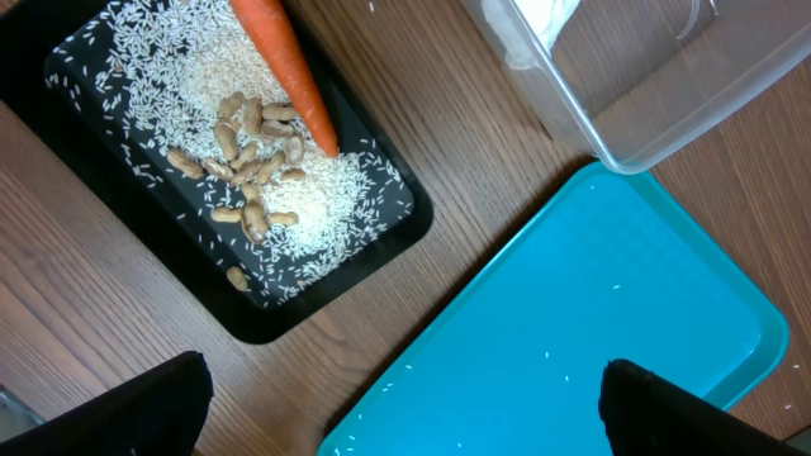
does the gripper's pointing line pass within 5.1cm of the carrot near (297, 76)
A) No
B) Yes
A) No

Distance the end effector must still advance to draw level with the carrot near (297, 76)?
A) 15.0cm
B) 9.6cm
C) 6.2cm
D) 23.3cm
D) 23.3cm

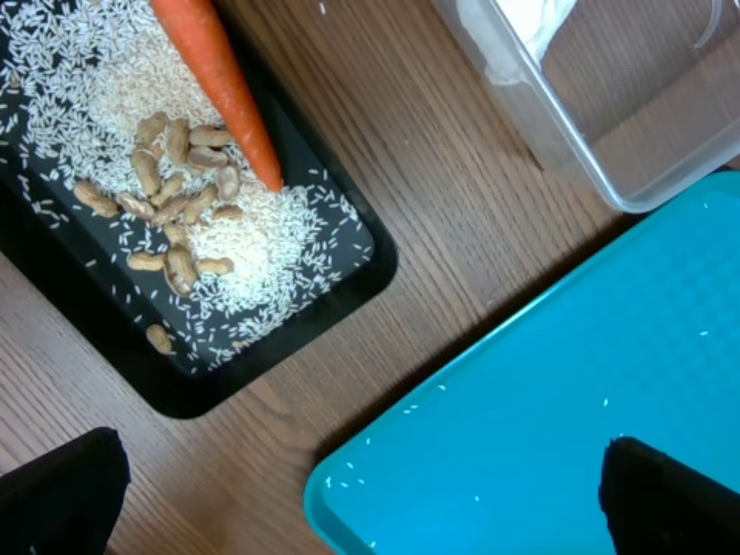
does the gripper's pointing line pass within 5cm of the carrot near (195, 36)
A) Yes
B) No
B) No

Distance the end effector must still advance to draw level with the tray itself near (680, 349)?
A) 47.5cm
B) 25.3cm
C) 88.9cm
B) 25.3cm

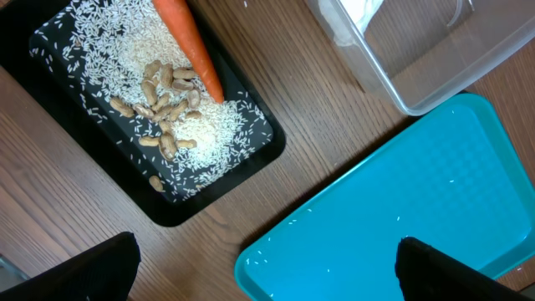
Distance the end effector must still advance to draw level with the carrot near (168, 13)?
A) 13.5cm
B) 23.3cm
B) 23.3cm

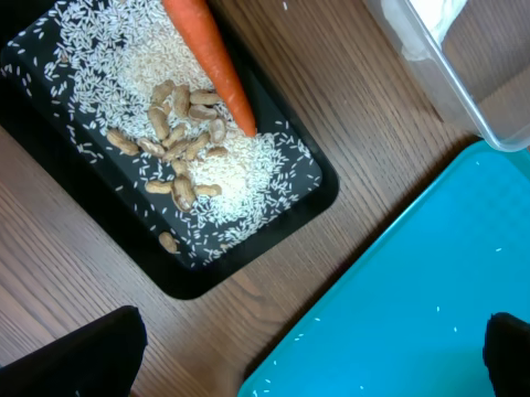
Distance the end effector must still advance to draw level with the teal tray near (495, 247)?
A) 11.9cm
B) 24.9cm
B) 24.9cm

